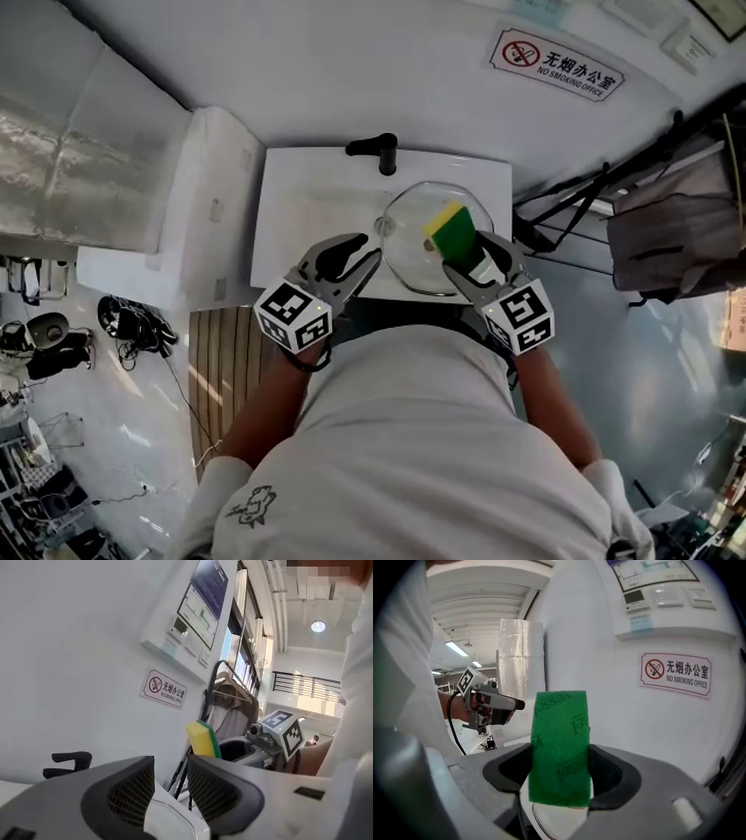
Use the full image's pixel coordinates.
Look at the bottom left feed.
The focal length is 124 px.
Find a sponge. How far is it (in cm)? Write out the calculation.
Position in the image: (203, 738)
Opposite edges: (191, 745), (215, 736)
Span in pixels = √((215 − 191)² + (745 − 736)²) = 26 px
Real span ≈ 4.0 cm
Depth = focal length × real span / span in pixels = 124 × 4.0 / 26 = 19.1 cm
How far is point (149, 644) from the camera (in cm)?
42.8
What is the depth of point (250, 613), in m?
2.586
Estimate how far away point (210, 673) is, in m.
0.727
